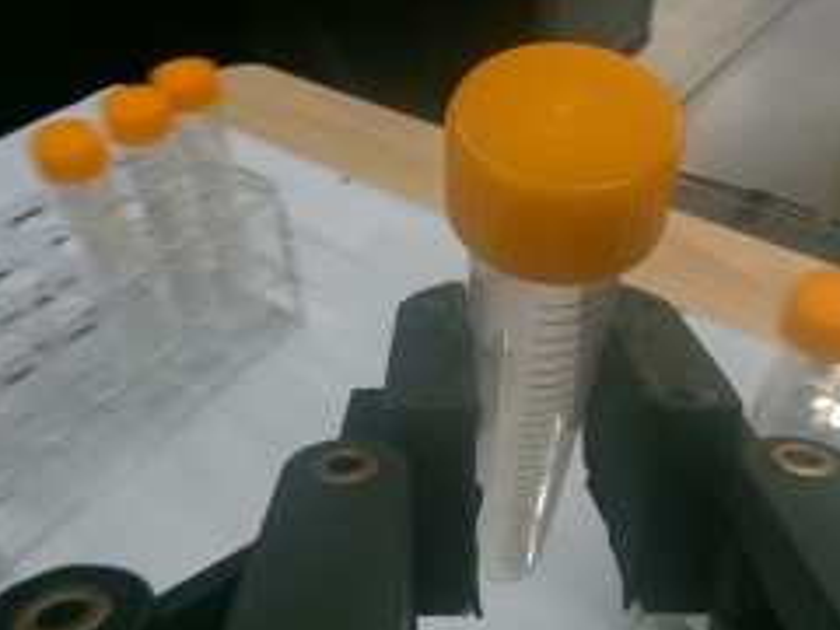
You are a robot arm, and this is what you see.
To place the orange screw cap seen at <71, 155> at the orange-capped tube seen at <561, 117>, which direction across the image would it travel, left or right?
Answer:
right
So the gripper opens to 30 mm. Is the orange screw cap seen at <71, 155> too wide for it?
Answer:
no
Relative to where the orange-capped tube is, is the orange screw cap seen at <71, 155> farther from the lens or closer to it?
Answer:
farther
